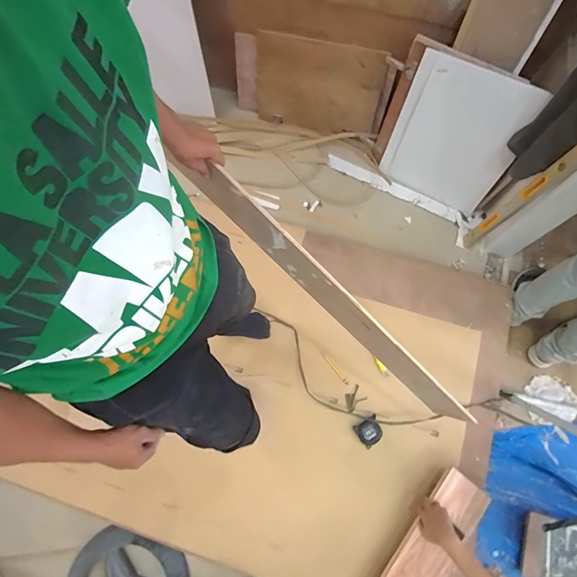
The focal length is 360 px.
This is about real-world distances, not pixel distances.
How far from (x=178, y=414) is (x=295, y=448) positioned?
781 millimetres

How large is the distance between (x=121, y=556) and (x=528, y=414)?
1.551 m

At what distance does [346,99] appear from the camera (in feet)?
5.089

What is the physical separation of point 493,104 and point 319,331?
97.0cm

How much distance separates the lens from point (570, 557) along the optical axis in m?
1.014

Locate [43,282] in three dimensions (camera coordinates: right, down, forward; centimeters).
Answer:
(-17.3, -0.5, 25.1)

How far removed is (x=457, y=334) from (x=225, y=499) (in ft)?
3.335

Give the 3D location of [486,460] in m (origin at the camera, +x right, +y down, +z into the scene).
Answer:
(0.690, 0.601, 1.242)

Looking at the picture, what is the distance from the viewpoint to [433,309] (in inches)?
54.16

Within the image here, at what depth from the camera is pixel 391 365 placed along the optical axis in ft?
3.091

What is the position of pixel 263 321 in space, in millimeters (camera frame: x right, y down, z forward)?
(-98, 128, 1392)

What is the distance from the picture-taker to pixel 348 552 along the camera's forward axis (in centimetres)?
112.7

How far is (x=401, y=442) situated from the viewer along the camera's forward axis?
123.6 centimetres

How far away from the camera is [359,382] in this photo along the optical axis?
1.307 m

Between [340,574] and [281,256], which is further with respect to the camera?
[340,574]

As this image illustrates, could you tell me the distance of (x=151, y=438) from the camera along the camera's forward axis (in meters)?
0.627

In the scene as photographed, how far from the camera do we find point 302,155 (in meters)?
1.671

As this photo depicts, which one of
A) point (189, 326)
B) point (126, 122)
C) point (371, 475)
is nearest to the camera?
point (126, 122)

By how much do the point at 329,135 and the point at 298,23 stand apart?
0.469m

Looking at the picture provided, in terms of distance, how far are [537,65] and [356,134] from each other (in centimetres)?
68.8

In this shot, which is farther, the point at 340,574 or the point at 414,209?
the point at 414,209

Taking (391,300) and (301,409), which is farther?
(391,300)

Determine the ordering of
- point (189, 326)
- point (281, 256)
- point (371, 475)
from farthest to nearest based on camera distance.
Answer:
1. point (371, 475)
2. point (281, 256)
3. point (189, 326)
